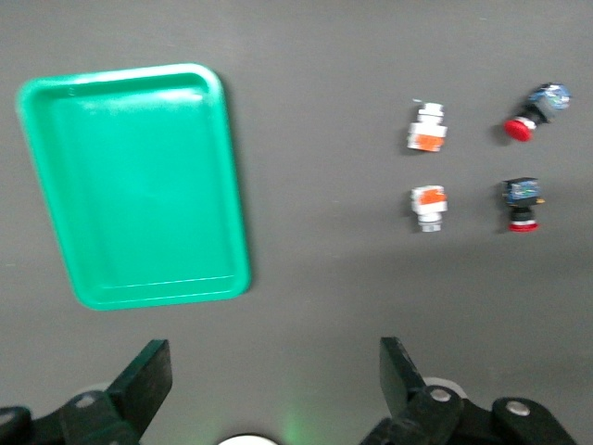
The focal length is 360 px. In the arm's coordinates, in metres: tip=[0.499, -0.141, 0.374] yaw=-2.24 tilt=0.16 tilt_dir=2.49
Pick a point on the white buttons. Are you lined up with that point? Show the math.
White buttons: pixel (426, 128)
Spot straight below the gripper: (291, 205)
Gap right in the picture ≈ 0.186 m
Gap up in the picture ≈ 0.107 m
Picture right, in the arm's axes = (cos(yaw), sin(yaw)) = (cos(-2.24), sin(-2.24)) = (-0.620, -0.784)
Picture up, in the arm's axes = (-sin(yaw), cos(yaw)) = (0.784, -0.620)
Move = gap right * picture right + gap up * picture up = 0.186 * (-0.620, -0.784) + 0.107 * (0.784, -0.620) = (-0.031, -0.212) m
Target = tip + move = (0.499, -0.141) + (-0.031, -0.212) = (0.468, -0.353) m
Length of the move = sqrt((-0.031)^2 + (-0.212)^2) = 0.214 m
Lined up (within 0.02 m)? 0.214 >= 0.02, so no
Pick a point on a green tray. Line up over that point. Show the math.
Green tray: pixel (139, 184)
Spot straight below the gripper: (291, 205)
Gap right in the picture ≈ -0.220 m
Gap up in the picture ≈ 0.035 m
Picture right, in the arm's axes = (cos(yaw), sin(yaw)) = (cos(-2.24), sin(-2.24)) = (-0.620, -0.784)
Picture up, in the arm's axes = (-sin(yaw), cos(yaw)) = (0.784, -0.620)
Move = gap right * picture right + gap up * picture up = -0.220 * (-0.620, -0.784) + 0.035 * (0.784, -0.620) = (0.164, 0.151) m
Target = tip + move = (0.499, -0.141) + (0.164, 0.151) = (0.663, 0.010) m
Length of the move = sqrt(0.164^2 + 0.151^2) = 0.223 m
Lined up already (within 0.02 m)? 0.223 >= 0.02, so no
